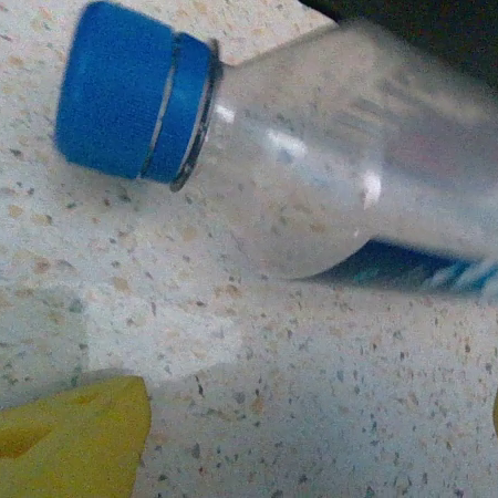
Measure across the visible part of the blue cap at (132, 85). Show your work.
True size ≈ 3.0 cm
Edges: (108, 173), (151, 19)
Apparent size = √((151 − 108)² + (173 − 19)²) = 160 px
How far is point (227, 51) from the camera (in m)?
0.130
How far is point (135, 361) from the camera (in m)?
0.100
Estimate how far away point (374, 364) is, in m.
0.139
